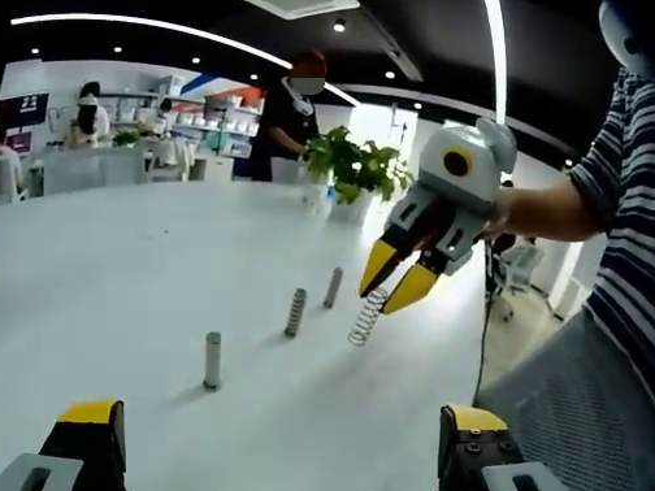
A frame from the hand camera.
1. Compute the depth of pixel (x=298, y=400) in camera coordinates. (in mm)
Around 209 millimeters
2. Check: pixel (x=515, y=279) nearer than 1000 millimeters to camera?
No
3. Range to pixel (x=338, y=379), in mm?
Around 247 millimeters
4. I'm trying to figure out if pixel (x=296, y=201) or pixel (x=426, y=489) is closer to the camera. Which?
Pixel (x=426, y=489)
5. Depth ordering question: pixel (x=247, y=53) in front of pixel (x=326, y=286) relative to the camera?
No
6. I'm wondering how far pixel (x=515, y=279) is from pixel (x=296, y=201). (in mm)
Around 2924 millimeters
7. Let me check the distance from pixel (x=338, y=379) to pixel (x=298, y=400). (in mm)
Around 52 millimeters
